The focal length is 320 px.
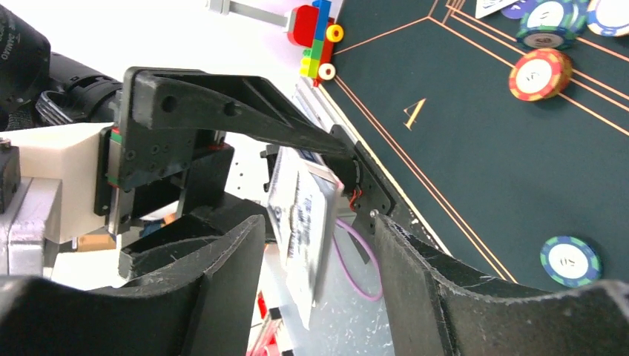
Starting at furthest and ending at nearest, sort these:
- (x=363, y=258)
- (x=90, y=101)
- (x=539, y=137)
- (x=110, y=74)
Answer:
(x=110, y=74) > (x=363, y=258) > (x=539, y=137) > (x=90, y=101)

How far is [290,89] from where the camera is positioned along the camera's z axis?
27.81 inches

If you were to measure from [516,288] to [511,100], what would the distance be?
11.41 inches

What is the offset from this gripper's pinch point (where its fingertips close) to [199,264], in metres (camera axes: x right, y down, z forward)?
(-0.031, -0.004, -0.061)

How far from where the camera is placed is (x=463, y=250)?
351 mm

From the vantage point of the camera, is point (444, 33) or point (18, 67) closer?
point (18, 67)

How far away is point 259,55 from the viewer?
24.74 inches

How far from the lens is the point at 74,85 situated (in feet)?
0.625

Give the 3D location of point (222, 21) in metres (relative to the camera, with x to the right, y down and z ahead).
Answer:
(-0.172, -0.282, 0.559)

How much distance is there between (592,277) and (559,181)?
0.078m

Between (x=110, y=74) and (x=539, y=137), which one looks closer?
(x=539, y=137)

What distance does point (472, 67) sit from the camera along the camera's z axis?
33.9cm

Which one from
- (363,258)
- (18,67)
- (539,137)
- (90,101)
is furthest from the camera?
(363,258)

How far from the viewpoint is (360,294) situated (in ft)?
1.650

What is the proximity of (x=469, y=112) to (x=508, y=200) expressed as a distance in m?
0.101

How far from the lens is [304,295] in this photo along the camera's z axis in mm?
155

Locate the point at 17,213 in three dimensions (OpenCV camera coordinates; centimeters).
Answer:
(-11.0, 1.1, 11.6)

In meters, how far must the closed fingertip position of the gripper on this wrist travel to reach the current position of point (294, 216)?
0.029

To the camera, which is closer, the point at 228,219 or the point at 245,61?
the point at 228,219

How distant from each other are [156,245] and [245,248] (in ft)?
0.317

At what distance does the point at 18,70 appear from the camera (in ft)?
0.543

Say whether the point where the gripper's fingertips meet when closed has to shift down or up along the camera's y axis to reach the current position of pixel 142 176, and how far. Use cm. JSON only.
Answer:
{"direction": "up", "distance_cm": 2.9}

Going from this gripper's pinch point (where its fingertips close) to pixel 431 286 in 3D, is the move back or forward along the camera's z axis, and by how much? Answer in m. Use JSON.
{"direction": "back", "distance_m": 0.075}

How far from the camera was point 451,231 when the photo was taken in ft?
1.199

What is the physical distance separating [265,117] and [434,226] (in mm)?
282

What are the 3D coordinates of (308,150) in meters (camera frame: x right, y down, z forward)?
(-0.007, -0.019, 0.199)

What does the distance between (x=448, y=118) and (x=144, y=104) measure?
1.054 ft
